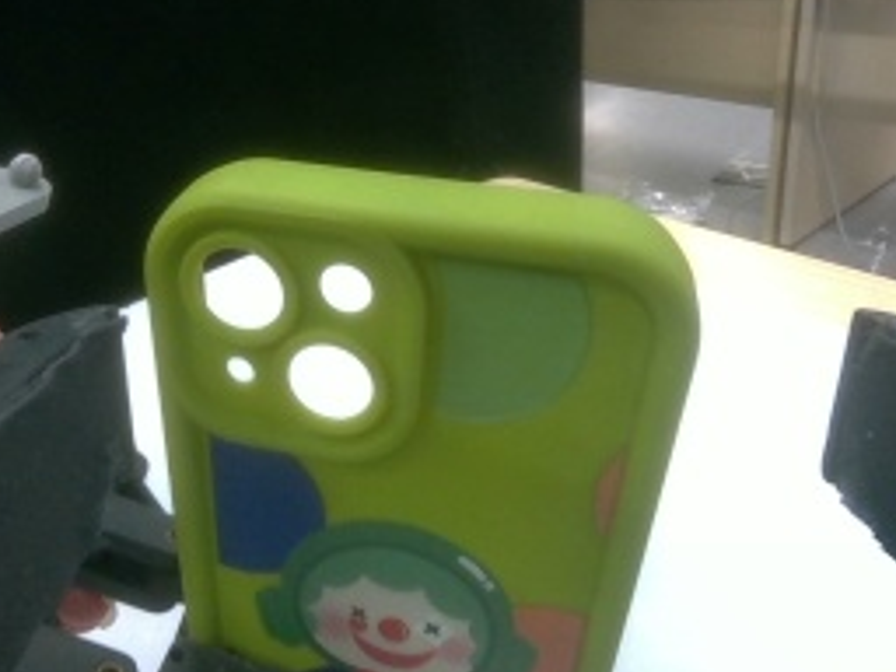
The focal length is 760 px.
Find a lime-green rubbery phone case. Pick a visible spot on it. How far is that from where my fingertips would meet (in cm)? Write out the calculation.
Where the fingertips would meet: at (465, 328), depth ≈ 11.2 cm
Lime-green rubbery phone case: at (428, 330), depth ≈ 8.4 cm
Ahead = object depth - fingertip depth = 8.4 - 11.2 = -2.8 cm
Right of the fingertips ≈ -0.6 cm
Down from the fingertips ≈ -0.1 cm
Straight-line distance = sqrt(ahead^2 + right^2 + down^2) = sqrt((-2.8)^2 + (-0.6)^2 + (-0.1)^2) = 2.9 cm
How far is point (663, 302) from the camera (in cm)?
7.8
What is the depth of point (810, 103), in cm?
158.2
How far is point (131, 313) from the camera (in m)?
0.489
